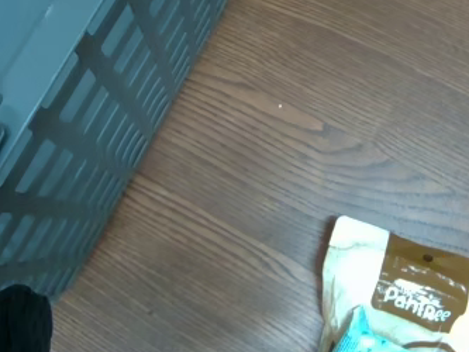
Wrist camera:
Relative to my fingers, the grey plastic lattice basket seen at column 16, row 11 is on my left.
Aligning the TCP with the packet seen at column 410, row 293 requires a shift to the right.
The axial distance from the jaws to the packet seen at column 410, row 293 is 7.7 inches.
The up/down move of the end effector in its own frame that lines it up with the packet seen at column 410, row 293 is 7.1 inches down.
